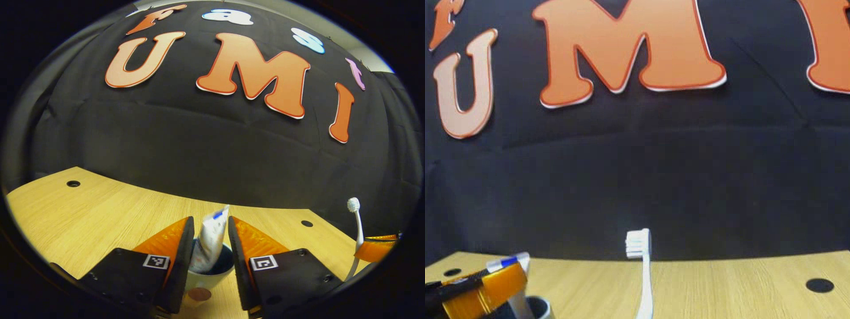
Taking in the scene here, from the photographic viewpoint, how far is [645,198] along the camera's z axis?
520 mm

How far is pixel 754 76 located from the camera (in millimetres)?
428

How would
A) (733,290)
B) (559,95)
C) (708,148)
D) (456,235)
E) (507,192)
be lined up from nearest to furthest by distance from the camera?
(733,290)
(708,148)
(559,95)
(507,192)
(456,235)

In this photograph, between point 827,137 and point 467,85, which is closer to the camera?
point 827,137

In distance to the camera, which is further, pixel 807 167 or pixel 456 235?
pixel 456 235

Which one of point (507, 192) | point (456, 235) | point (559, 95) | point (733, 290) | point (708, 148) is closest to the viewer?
point (733, 290)

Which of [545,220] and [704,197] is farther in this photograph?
[545,220]

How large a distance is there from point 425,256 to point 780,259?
45.36 inches

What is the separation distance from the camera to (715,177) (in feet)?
1.573

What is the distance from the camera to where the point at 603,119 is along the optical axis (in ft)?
1.693

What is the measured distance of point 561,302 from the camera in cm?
39.5

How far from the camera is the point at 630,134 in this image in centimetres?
50.7

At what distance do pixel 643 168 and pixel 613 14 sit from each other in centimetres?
36.1

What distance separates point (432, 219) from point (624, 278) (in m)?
0.715

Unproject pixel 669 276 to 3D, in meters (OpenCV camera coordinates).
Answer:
(0.061, 0.249, 0.468)

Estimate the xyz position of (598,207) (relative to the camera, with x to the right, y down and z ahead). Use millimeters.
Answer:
(-80, 110, 547)

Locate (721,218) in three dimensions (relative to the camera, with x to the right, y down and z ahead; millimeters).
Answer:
(161, 122, 491)

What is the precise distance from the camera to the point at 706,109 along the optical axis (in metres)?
0.463

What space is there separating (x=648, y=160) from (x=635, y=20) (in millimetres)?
316

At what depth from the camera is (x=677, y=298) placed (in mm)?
389

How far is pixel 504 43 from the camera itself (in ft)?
1.829

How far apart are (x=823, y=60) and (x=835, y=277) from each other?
446 millimetres

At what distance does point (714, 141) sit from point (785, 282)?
310mm
